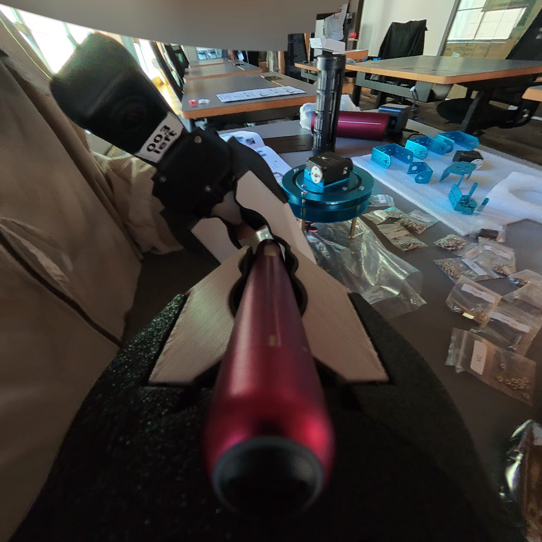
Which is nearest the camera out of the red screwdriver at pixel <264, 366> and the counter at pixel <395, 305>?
The red screwdriver.
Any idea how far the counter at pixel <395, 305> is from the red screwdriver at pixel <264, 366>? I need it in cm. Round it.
~25 centimeters.
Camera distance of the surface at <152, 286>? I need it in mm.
~290 millimeters.
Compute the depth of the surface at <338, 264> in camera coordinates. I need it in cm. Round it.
~29 centimeters.
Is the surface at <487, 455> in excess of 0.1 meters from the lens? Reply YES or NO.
YES.
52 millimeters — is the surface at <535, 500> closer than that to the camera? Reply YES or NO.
NO.
